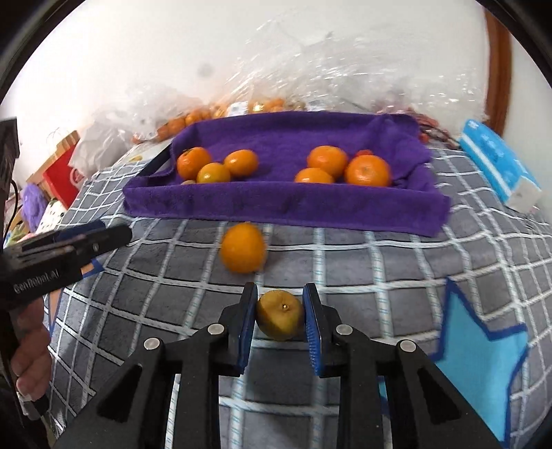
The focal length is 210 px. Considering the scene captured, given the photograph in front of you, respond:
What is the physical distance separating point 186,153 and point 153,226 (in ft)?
0.306

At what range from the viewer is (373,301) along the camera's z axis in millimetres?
124

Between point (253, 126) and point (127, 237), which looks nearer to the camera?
point (127, 237)

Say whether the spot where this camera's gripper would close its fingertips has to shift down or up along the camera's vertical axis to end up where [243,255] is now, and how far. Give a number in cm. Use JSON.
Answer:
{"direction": "up", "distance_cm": 2.3}

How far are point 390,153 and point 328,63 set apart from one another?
0.220 meters

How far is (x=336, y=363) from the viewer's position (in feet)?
0.204

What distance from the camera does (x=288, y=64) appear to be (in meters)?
0.327

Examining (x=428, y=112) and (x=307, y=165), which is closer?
(x=307, y=165)

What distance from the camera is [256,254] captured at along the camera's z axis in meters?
0.143

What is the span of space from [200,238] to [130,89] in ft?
1.260

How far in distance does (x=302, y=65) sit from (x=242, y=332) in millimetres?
451

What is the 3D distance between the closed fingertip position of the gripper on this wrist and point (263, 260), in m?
0.030

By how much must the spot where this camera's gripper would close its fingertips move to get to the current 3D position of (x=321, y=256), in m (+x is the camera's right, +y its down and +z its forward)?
(0.030, -0.021, 0.026)

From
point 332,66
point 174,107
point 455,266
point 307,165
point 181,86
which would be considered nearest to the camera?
point 455,266

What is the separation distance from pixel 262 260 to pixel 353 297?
0.067m

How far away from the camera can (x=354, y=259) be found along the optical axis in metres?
0.149

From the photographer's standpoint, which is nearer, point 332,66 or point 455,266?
point 455,266

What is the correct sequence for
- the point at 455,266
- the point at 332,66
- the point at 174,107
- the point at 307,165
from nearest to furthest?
the point at 455,266
the point at 307,165
the point at 332,66
the point at 174,107

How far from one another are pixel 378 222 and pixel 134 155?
0.485m

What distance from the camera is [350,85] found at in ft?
0.916

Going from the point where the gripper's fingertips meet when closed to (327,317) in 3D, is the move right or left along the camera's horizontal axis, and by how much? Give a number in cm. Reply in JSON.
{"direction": "right", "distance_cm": 2.0}

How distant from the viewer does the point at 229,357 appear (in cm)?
6.4

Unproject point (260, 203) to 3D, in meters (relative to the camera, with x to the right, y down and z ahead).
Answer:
(-0.016, -0.025, 0.170)

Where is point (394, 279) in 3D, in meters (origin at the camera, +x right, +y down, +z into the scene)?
(0.080, 0.031, 0.132)

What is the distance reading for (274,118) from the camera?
0.302 meters

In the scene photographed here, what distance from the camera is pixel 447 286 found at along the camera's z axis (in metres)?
0.118

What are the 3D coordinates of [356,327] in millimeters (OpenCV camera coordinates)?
(46, 55, 114)
